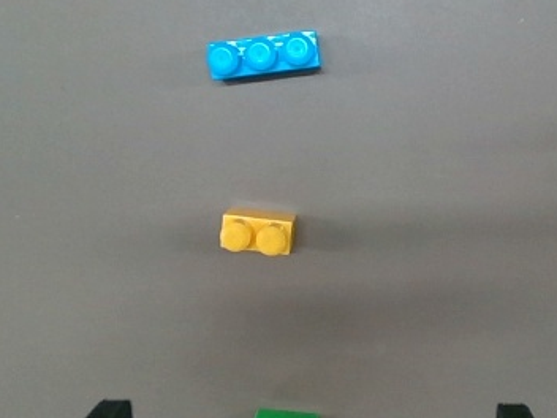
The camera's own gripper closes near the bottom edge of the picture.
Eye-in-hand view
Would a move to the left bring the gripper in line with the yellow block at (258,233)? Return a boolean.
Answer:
True
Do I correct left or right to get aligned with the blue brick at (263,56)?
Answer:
I'm going with left.
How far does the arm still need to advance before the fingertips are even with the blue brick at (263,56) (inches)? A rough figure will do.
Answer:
Approximately 14in.
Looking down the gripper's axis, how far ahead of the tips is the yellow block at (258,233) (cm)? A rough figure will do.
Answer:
That'd be 38cm.
